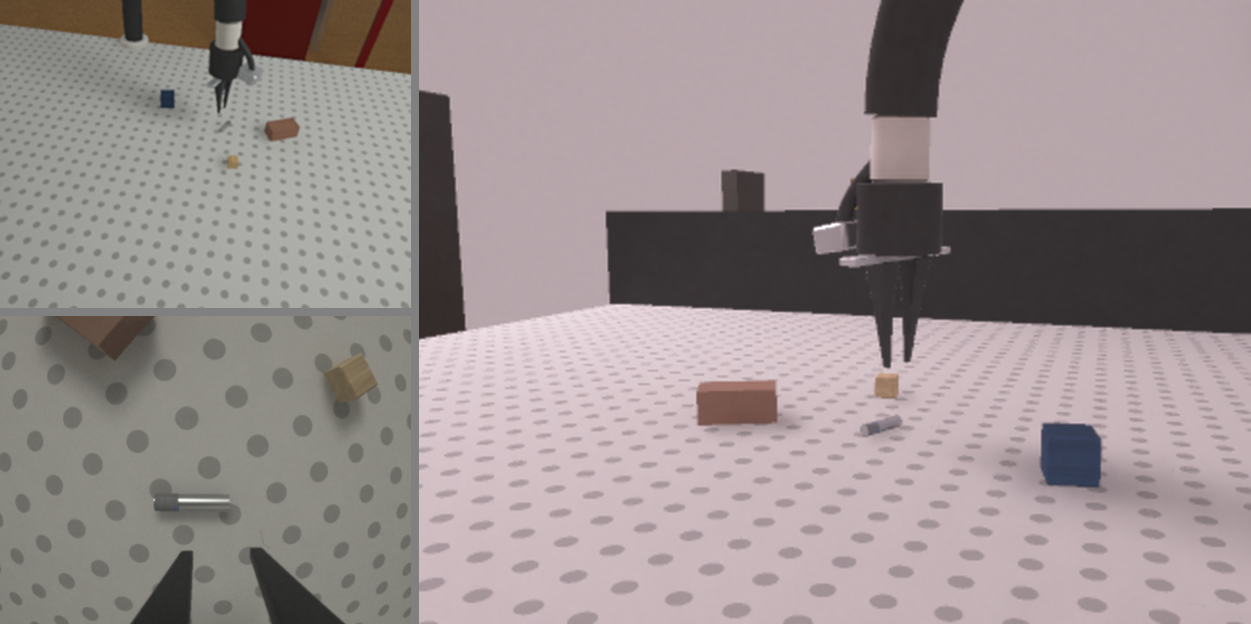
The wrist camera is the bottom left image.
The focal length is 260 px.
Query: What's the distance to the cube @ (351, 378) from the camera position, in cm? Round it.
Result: The cube @ (351, 378) sits about 13 centimeters away.
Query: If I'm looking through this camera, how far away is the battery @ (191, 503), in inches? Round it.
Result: Its depth is about 6 inches.
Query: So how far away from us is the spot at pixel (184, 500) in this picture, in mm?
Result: It's roughly 149 millimeters from the lens.
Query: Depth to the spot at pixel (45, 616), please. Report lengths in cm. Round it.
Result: It's about 17 centimeters away.
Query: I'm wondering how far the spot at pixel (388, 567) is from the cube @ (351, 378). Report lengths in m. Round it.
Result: Close to 0.16 meters.
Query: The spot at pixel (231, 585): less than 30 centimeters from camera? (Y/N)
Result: Y
